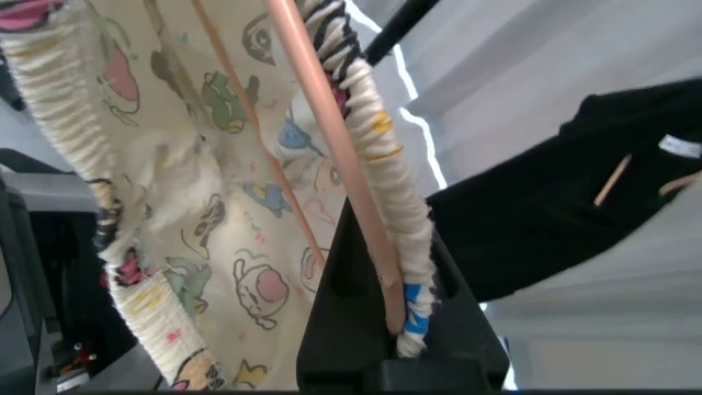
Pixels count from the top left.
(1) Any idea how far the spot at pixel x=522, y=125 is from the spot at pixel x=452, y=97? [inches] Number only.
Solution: 13.0
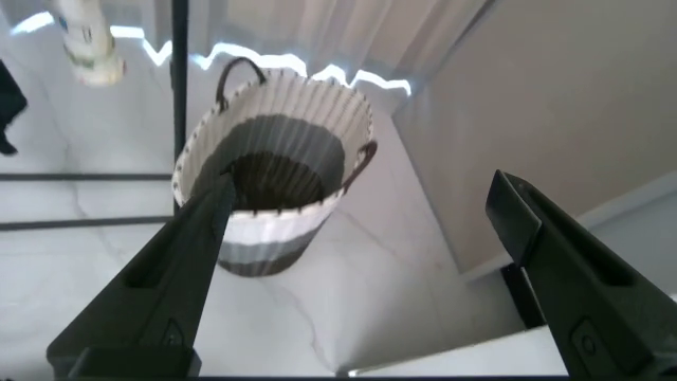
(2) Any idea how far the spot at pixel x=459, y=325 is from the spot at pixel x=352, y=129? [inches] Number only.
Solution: 30.3
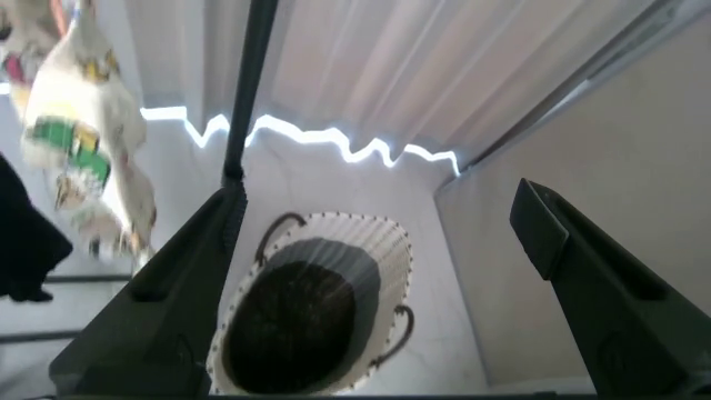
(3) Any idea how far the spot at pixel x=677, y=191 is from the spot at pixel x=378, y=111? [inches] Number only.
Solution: 37.0
